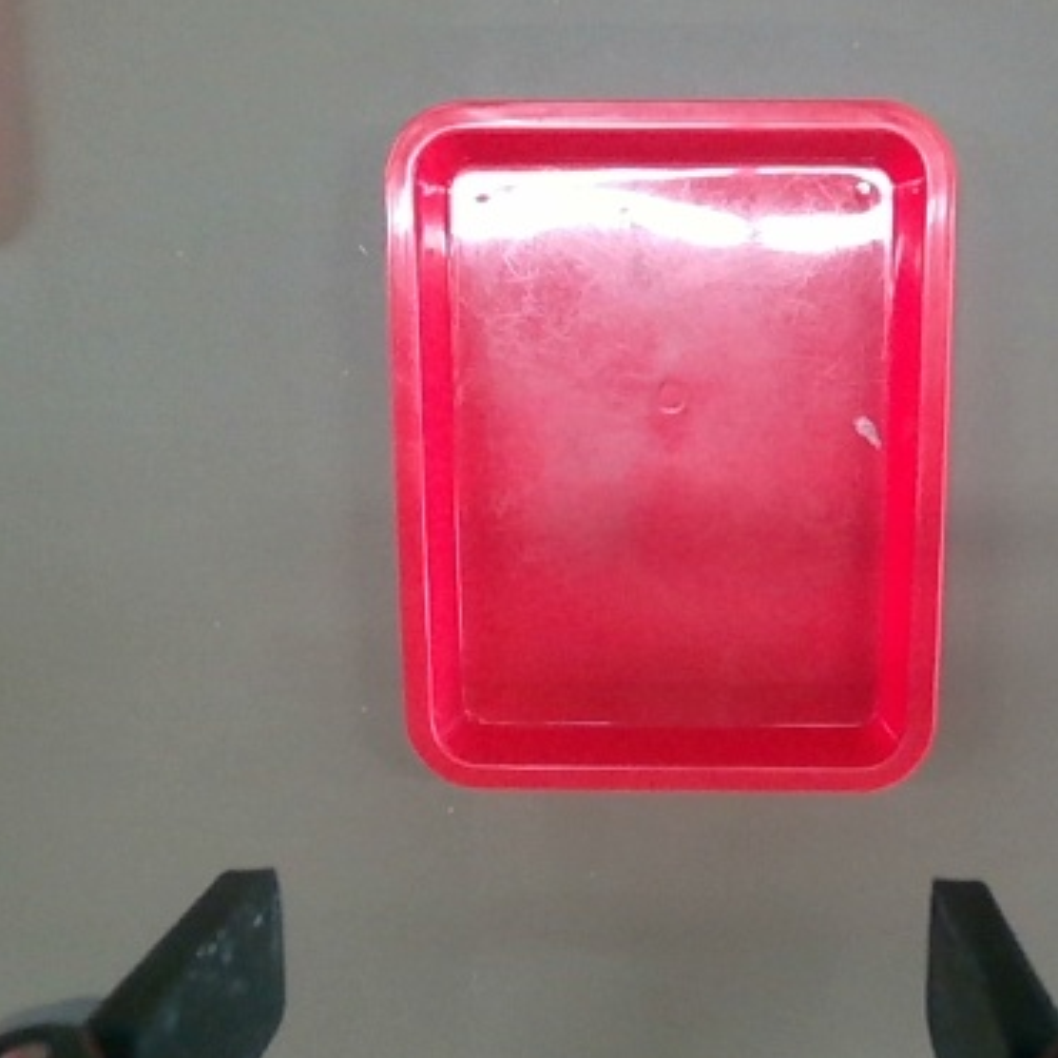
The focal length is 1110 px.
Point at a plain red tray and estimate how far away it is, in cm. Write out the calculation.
Location: (671, 312)
Endpoints: (671, 104), (671, 785)
Apparent size = 785 - 104 = 681 px
True size ≈ 33.0 cm
Distance = focal length * true size / apparent size = 1110 * 33.0 / 681 = 53.8 cm
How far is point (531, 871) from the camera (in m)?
0.59
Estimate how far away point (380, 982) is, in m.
0.61
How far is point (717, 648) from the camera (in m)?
0.57
